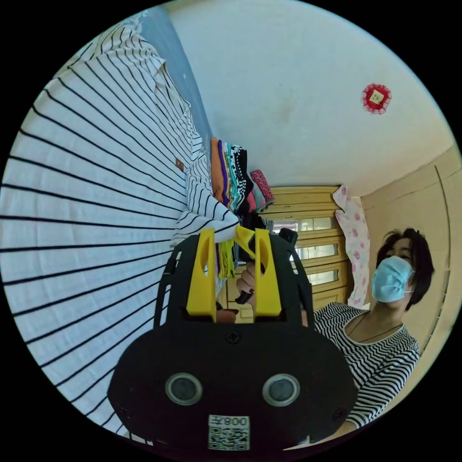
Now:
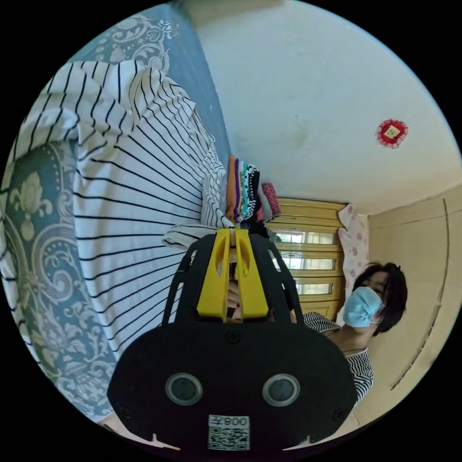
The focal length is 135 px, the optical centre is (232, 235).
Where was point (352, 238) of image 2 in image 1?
[351, 220]
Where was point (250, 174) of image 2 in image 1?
[235, 154]
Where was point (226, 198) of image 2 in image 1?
[212, 182]
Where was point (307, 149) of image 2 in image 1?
[294, 124]
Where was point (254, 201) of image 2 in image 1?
[244, 181]
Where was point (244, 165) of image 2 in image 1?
[228, 146]
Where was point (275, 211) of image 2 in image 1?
[267, 198]
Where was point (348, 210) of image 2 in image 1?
[342, 191]
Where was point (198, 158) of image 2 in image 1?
[170, 116]
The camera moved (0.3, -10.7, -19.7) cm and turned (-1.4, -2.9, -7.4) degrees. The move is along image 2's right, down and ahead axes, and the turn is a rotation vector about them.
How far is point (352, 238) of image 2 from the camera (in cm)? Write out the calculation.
Same point in image 1: (351, 220)
Lens distortion: too large to triangulate
Depth by eye ≈ 204.9 cm
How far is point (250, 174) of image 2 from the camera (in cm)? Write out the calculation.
Same point in image 1: (235, 154)
Lens distortion: too large to triangulate
Depth by eye ≈ 111.7 cm
